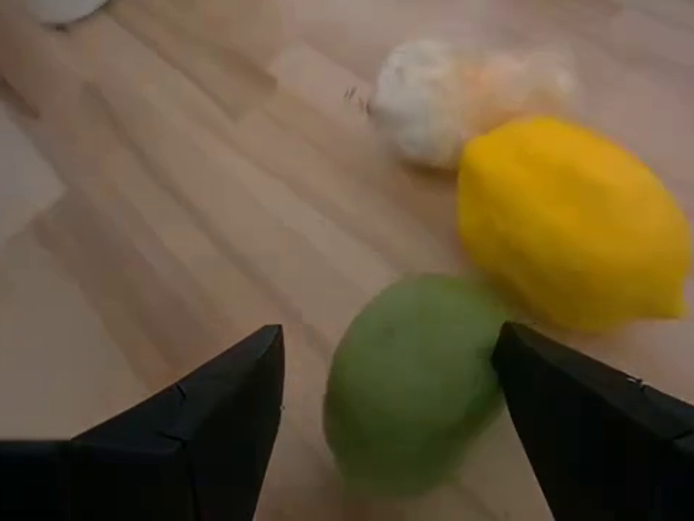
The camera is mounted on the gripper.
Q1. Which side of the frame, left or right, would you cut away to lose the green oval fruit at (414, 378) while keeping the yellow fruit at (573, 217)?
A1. Left.

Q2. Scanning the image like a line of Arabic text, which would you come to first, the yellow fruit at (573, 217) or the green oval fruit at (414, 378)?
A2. The yellow fruit.

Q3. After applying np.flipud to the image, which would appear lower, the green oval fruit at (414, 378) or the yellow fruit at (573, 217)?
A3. The yellow fruit.

